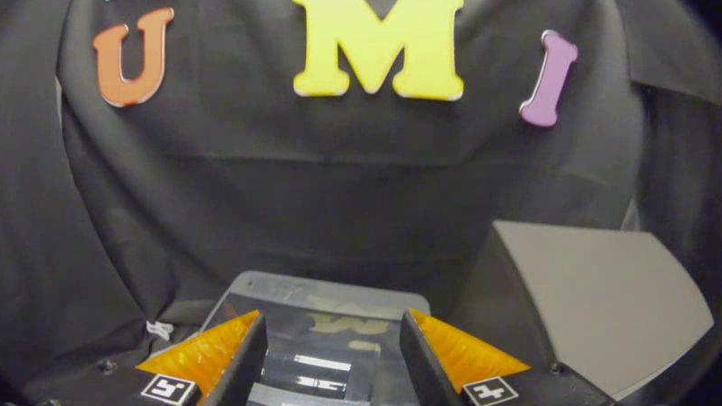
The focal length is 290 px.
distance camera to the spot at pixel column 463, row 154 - 0.655 metres
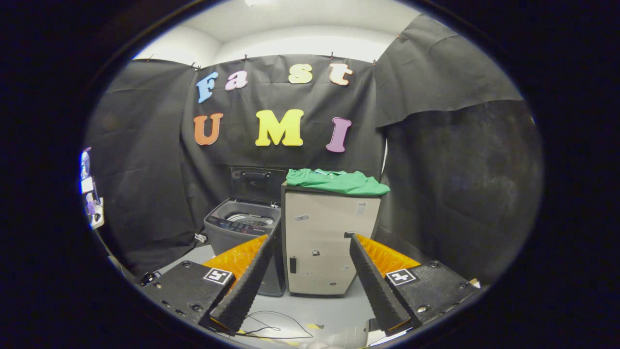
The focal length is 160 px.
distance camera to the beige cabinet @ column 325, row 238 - 0.578 metres
